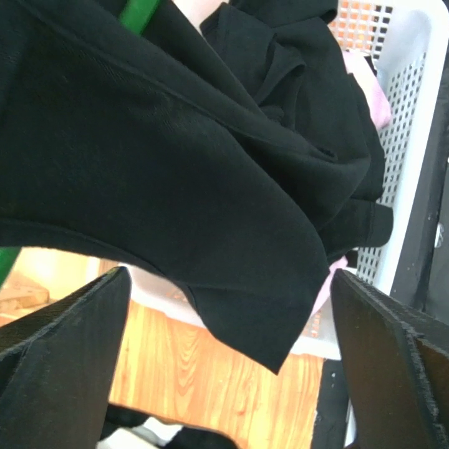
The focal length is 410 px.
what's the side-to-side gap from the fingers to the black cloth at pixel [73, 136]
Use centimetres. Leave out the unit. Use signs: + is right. -4.4
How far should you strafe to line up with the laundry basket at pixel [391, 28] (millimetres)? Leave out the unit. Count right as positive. 156
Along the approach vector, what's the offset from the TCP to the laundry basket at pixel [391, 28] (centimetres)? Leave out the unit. 32.9
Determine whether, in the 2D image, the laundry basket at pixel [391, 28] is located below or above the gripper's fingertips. above
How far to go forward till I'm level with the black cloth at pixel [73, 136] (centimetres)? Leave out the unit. 1.1
